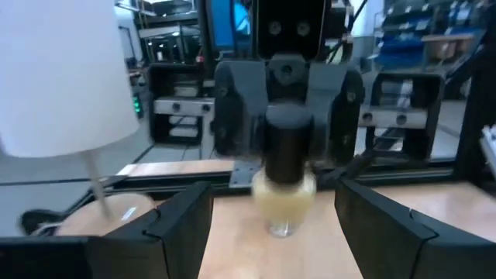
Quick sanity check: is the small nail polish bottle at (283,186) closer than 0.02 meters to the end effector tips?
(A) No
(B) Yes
(B) Yes
